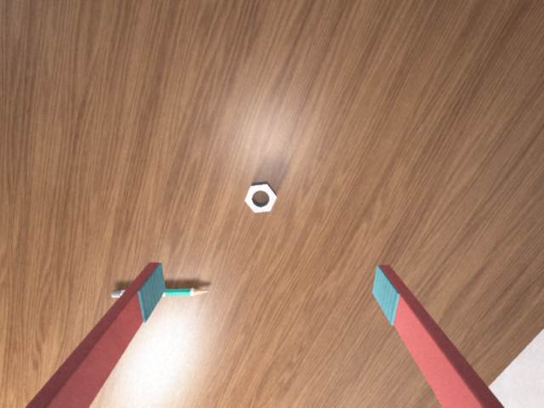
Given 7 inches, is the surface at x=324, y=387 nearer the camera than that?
nope
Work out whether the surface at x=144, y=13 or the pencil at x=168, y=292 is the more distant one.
the pencil at x=168, y=292
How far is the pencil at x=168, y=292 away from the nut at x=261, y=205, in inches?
7.0 inches
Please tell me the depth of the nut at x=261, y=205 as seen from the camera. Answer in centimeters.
29.7 centimeters
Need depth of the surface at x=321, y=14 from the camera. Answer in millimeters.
244 millimeters
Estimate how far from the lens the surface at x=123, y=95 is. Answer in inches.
10.5 inches
